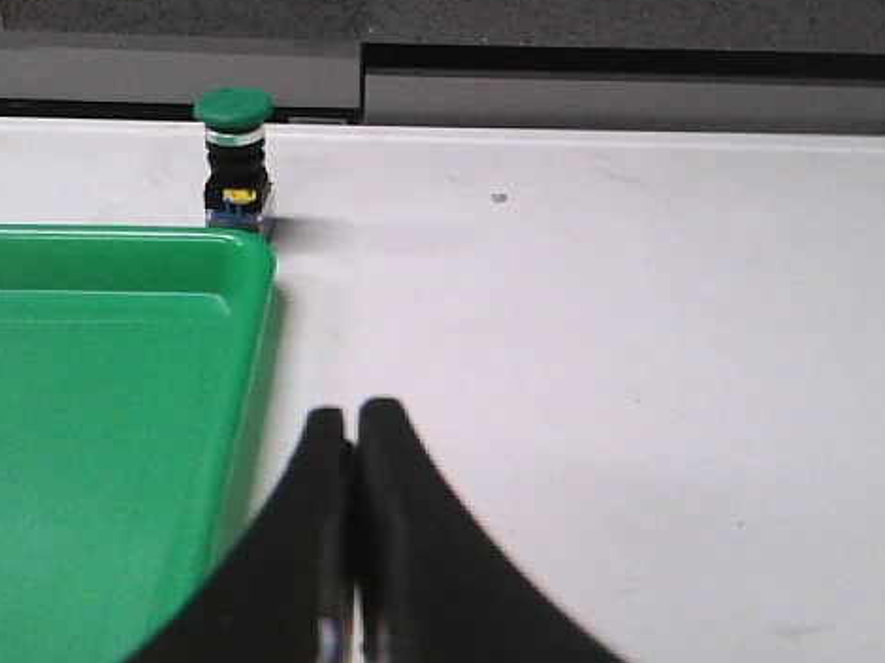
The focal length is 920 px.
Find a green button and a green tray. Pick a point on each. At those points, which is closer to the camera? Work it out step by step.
Green button: pixel (226, 110), depth: about 43.6 cm
Green tray: pixel (0, 411), depth: about 37.1 cm
Depths: 37.1 < 43.6
Closer to the camera: green tray
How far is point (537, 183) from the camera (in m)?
0.53
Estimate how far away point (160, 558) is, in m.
0.31
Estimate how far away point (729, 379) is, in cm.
38.4
